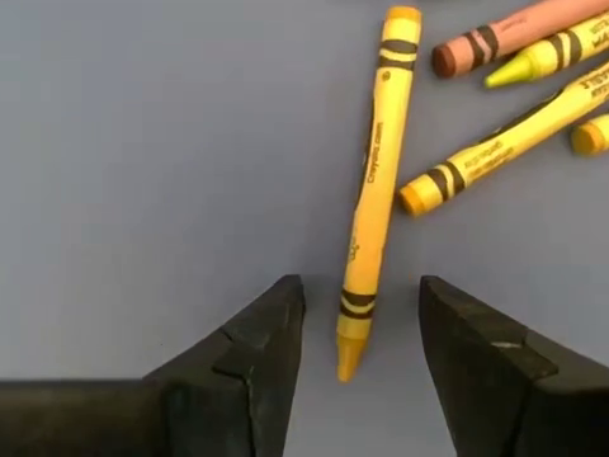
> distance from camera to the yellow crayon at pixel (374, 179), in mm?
97
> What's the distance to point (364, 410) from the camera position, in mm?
112
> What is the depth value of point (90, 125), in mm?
101
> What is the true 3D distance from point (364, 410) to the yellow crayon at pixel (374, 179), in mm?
63
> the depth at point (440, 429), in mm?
113
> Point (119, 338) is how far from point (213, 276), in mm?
30
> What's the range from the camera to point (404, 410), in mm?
112
